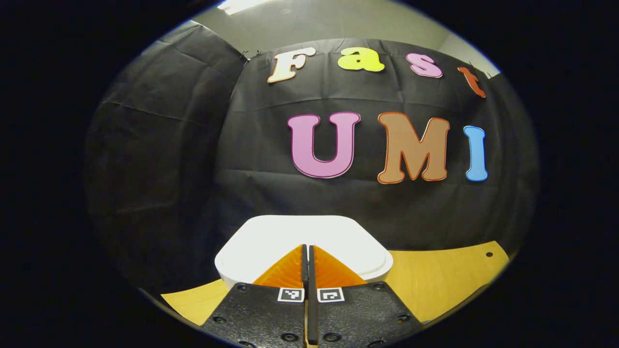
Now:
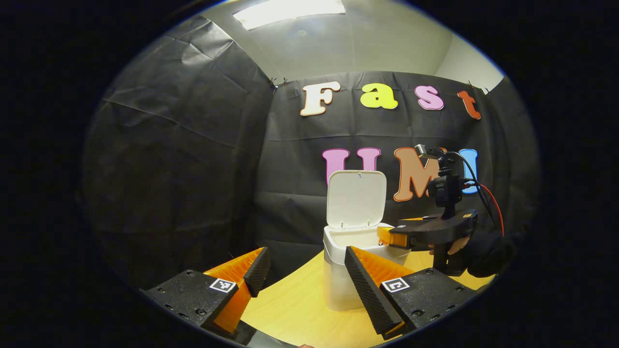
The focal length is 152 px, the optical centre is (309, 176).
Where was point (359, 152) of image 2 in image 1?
[332, 117]
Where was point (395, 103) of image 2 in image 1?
[381, 66]
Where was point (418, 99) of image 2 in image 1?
[410, 65]
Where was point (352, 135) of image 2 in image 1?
[324, 98]
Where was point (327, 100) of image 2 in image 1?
[298, 65]
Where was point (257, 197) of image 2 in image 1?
[216, 175]
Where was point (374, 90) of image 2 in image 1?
[355, 53]
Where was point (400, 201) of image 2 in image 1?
[387, 184]
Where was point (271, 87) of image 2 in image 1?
[241, 60]
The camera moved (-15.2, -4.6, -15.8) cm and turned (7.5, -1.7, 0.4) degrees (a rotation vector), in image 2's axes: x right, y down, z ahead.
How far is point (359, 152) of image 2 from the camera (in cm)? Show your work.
Match in image 1: (332, 117)
Lens distortion: too large to triangulate
Depth ≈ 75.6 cm
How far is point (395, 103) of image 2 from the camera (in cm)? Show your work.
Match in image 1: (381, 66)
Lens distortion: too large to triangulate
Depth ≈ 69.4 cm
